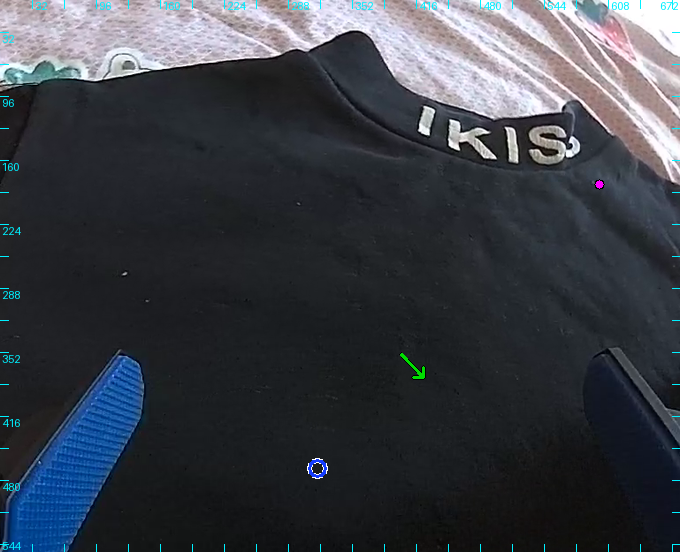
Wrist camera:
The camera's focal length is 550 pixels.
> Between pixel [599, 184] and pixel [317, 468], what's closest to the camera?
Pixel [317, 468].
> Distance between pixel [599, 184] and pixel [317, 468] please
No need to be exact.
Approx. 19 cm.
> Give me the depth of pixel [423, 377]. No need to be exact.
Approx. 16 cm.
